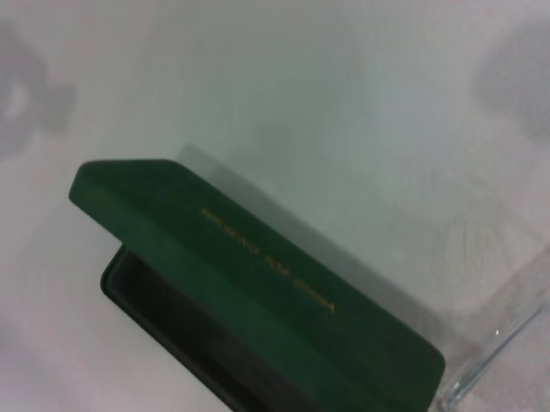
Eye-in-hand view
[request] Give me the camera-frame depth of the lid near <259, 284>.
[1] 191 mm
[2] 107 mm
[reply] 1
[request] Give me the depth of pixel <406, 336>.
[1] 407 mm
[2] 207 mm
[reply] 2
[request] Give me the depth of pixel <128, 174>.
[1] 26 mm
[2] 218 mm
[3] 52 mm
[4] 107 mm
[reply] 2
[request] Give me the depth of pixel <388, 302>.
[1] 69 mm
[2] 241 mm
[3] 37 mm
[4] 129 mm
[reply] 2
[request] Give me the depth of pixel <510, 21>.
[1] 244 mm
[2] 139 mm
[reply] 1
